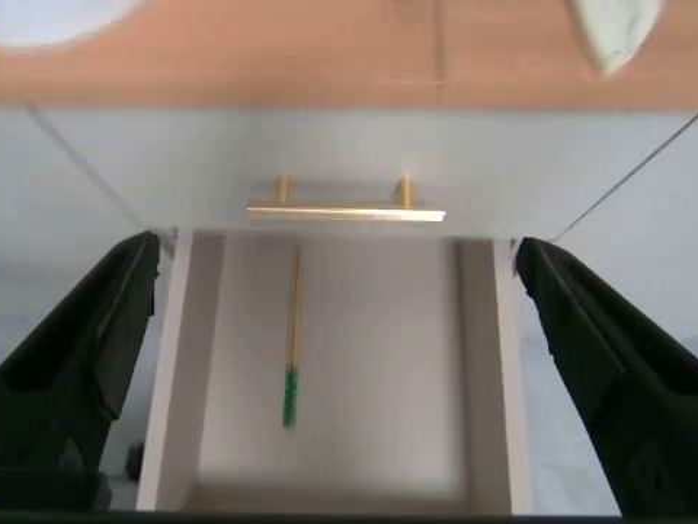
Pixel 586,157 farther than pixel 634,82 by, in millimetres?
Answer: 49
Can you tell me which is farther away, pixel 320,28 or pixel 564,499?
Answer: pixel 564,499
Need depth of pixel 294,219 from the camera. [millimetres]
Answer: 409
Give the depth of pixel 341,258 relative to the camera. [millimetres]
Answer: 652
